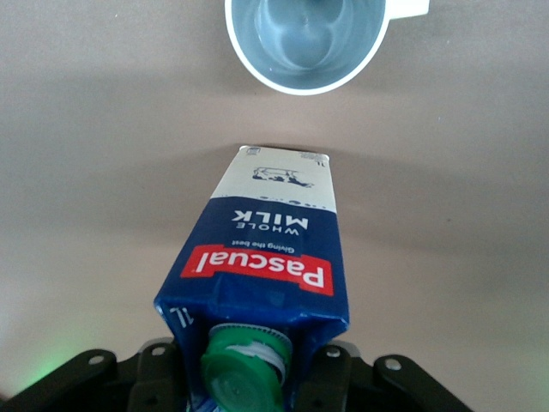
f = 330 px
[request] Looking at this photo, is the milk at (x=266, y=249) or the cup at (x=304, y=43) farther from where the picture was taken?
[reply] the cup
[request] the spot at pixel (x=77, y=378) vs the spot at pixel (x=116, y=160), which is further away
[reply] the spot at pixel (x=116, y=160)
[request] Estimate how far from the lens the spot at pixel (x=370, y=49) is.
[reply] about 0.170 m
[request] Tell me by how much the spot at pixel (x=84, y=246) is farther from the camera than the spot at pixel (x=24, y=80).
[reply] about 0.081 m
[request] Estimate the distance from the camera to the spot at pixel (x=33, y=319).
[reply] about 0.433 m
